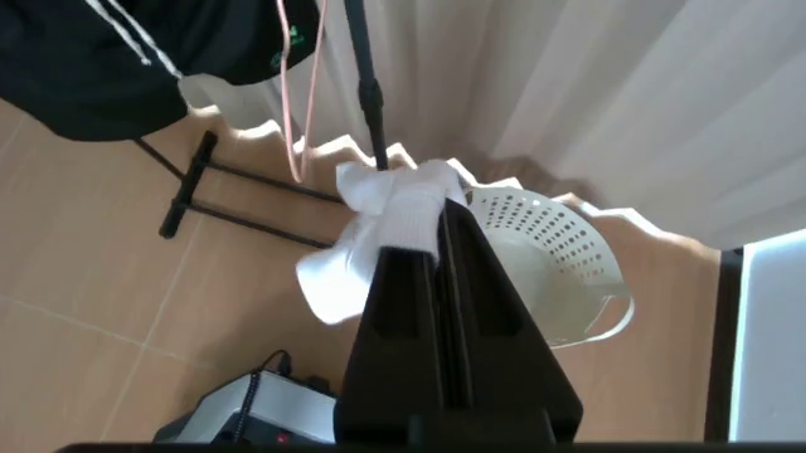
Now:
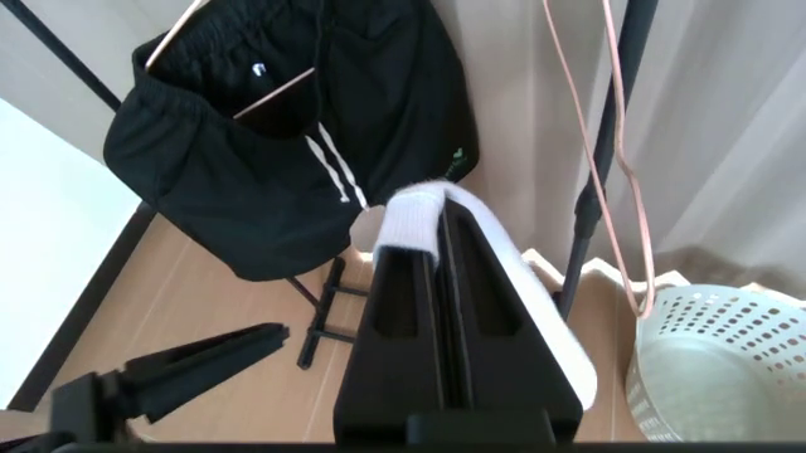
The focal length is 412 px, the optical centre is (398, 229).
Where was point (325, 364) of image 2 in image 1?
[189, 235]
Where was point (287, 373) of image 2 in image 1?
[150, 240]
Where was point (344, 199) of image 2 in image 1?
[145, 61]
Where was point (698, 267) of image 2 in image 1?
[530, 176]
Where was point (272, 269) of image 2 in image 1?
[88, 128]
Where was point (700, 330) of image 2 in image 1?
[518, 228]
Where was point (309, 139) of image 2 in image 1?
out of view
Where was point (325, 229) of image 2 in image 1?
[140, 92]
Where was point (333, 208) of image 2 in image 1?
[136, 70]
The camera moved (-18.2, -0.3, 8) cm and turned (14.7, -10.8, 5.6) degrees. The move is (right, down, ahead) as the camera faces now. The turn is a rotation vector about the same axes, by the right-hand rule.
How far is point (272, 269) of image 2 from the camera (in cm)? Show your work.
Same point in image 1: (88, 128)
Lens distortion: small
With the camera's turn undone = (88, 128) rotated by (-14.7, 10.8, -5.6) degrees = (198, 264)
Disparity in x = 198 - 272 = -74 px
Pixels from centre = 198 - 398 = -200 px
Depth = (focal length * move right - pixels from centre * move ahead) / disparity = (412 * (-18.2) - (-200) * 8) / (-74) = (-7498.4 - (-1600)) / (-74) = -5898.4 / (-74) = 79.7 cm
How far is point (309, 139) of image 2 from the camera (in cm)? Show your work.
Same point in image 1: out of view, so can't triangulate
Depth: about 51.2 cm
